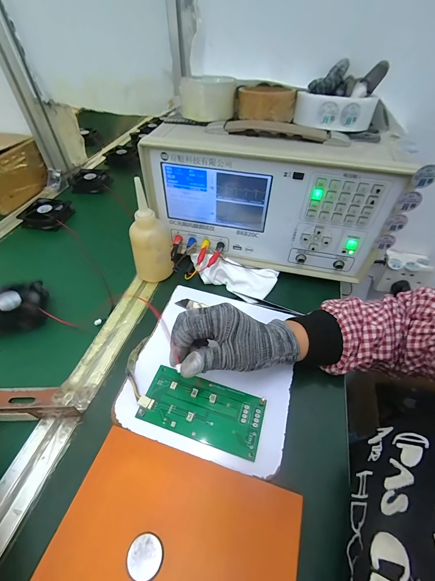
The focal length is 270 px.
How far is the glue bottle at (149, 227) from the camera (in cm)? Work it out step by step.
Opposite edges: (136, 176), (158, 282)
Actual size ≈ 16.7 cm
Size in pixels = sqrt((158 - 136)^2 + (282 - 176)^2) = 108 px
Depth = focal length * actual size / size in pixels = 270 * 16.7 / 108 = 41.8 cm
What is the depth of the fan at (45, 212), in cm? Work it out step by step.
Opposite edges: (19, 214), (71, 217)
Actual size ≈ 11.0 cm
Size in pixels = sqrt((71 - 19)^2 + (217 - 214)^2) = 52 px
Depth = focal length * actual size / size in pixels = 270 * 11.0 / 52 = 57.1 cm
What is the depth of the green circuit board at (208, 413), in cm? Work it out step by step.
Opposite edges: (139, 400), (259, 441)
Actual size ≈ 14.3 cm
Size in pixels = sqrt((259 - 139)^2 + (441 - 400)^2) = 127 px
Depth = focal length * actual size / size in pixels = 270 * 14.3 / 127 = 30.4 cm
